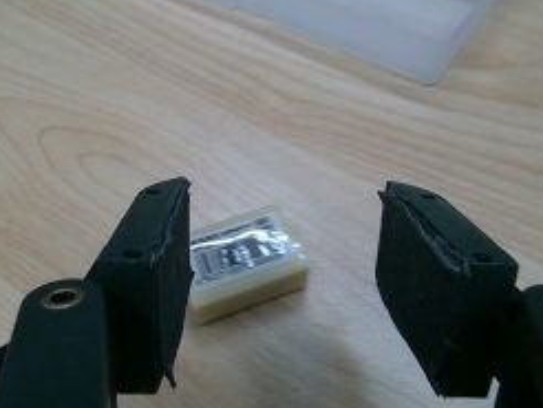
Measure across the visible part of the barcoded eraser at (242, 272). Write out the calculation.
Real span ≈ 2.5 cm
Edges: (224, 220), (254, 303)
Span in pixels = √((254 − 224)² + (303 − 220)²) = 88 px
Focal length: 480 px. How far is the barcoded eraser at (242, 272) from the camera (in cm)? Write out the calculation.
Depth = focal length × real span ÷ span in pixels = 480 × 2.5 ÷ 88 = 13.6 cm
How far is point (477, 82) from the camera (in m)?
0.180
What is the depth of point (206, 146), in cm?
16.7
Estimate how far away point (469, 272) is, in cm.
7.0
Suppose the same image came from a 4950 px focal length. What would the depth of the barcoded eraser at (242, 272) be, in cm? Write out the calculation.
Depth = focal length × real span ÷ span in pixels = 4950 × 2.5 ÷ 88 = 140.6 cm
